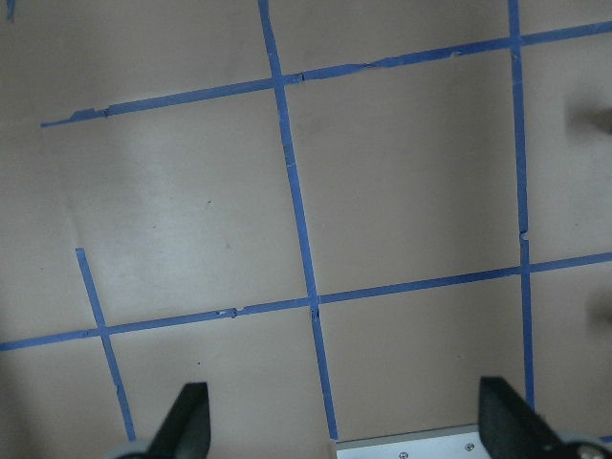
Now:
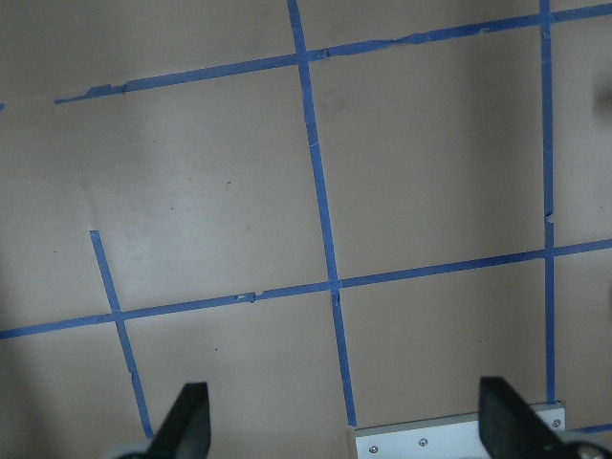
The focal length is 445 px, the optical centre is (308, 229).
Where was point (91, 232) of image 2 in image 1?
[76, 250]
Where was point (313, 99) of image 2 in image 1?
[289, 121]
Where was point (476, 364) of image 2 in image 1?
[455, 379]
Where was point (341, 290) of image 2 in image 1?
[320, 305]
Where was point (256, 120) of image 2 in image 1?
[235, 141]
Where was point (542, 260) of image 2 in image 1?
[518, 277]
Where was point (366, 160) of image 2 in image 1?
[342, 179]
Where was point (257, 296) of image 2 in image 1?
[238, 312]
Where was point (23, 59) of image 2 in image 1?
[10, 85]
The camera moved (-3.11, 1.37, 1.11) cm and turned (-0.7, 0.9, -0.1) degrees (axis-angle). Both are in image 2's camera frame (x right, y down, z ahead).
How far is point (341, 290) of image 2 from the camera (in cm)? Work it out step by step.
Match in image 1: (320, 305)
Lens distortion: small
Corrected for the turn = (320, 305) rotated by (0.7, -0.9, 0.1) degrees = (313, 299)
Shift in x = 313 - 341 = -28 px
Pixels from centre = 313 - 308 = 5 px
Depth = (focal length * move right - pixels from centre * move ahead) / shift = (445 * (-3.11) - 5 * 1.11) / (-28) = (-1383.95 - 5.55) / (-28) = -1389.5 / (-28) = 49.6 cm
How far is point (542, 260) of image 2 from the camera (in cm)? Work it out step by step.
Match in image 1: (518, 277)
Lens distortion: small
Corrected for the turn = (518, 277) rotated by (0.7, -0.9, 0.1) degrees = (509, 272)
Shift in x = 509 - 542 = -33 px
Pixels from centre = 509 - 308 = 201 px
Depth = (focal length * move right - pixels from centre * move ahead) / shift = (445 * (-3.11) - 201 * 1.11) / (-33) = (-1383.95 - 223.11) / (-33) = -1607.06 / (-33) = 48.7 cm
